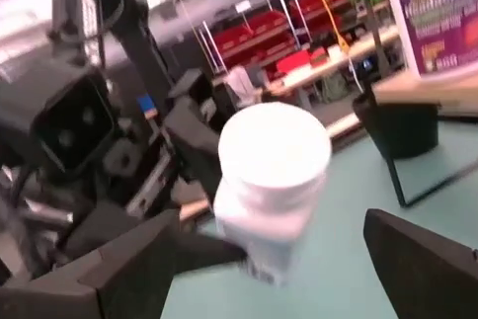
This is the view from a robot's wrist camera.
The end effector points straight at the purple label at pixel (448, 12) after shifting 0.134 m right and 0.078 m up.
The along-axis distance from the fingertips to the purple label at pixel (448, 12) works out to 0.147 m.
